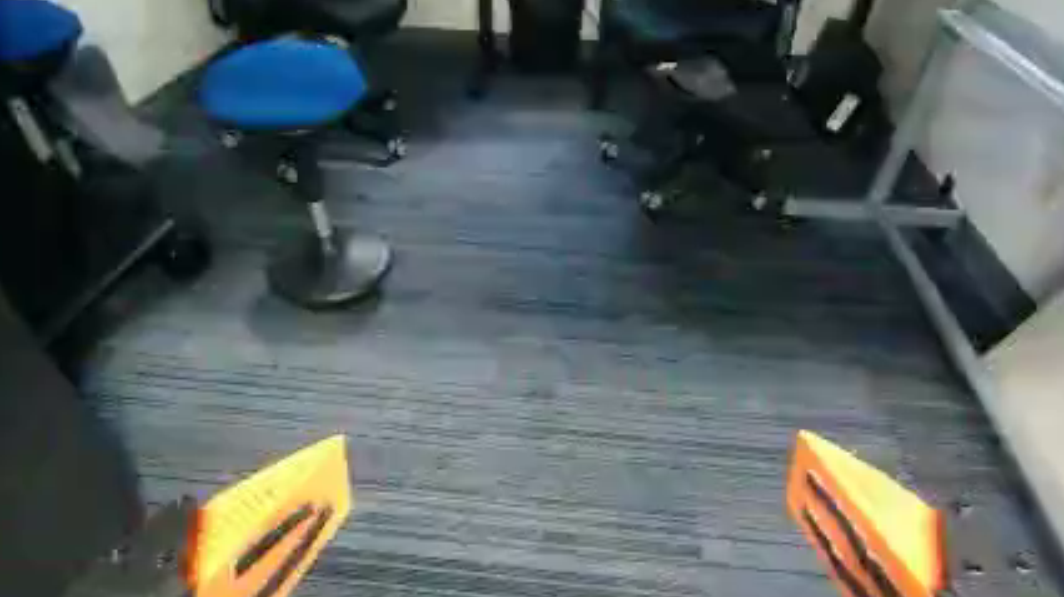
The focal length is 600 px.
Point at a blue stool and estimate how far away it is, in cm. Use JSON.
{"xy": [273, 91], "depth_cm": 116.8}
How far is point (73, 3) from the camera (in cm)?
183.2
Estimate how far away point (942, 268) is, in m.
1.752
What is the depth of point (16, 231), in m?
1.223
